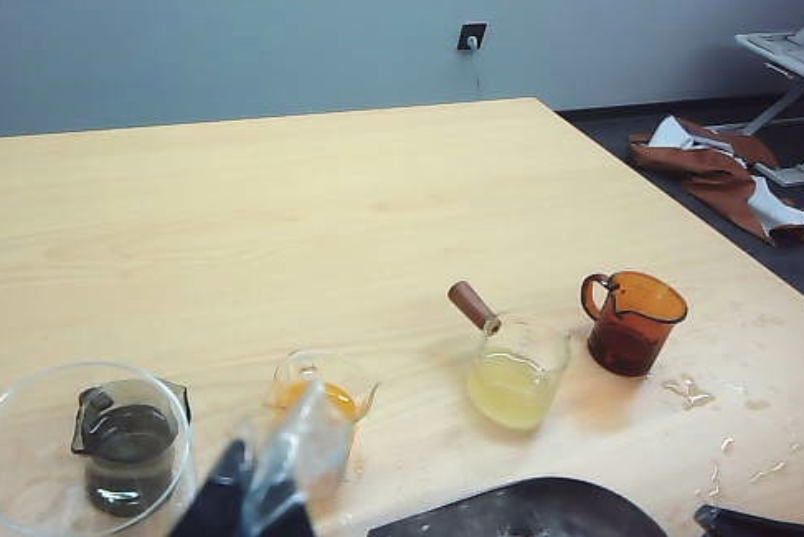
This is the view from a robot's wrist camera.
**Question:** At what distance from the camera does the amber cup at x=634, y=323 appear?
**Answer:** 557 mm.

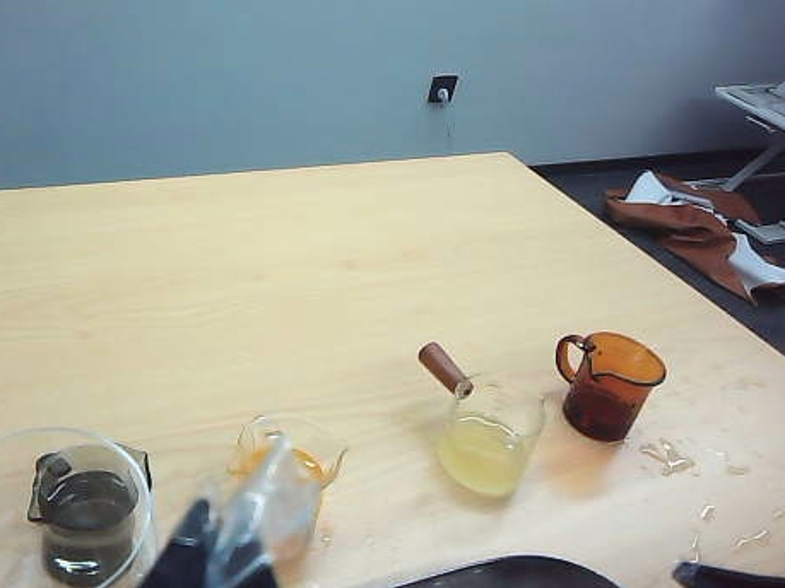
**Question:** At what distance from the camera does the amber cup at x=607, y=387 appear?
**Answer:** 560 mm.

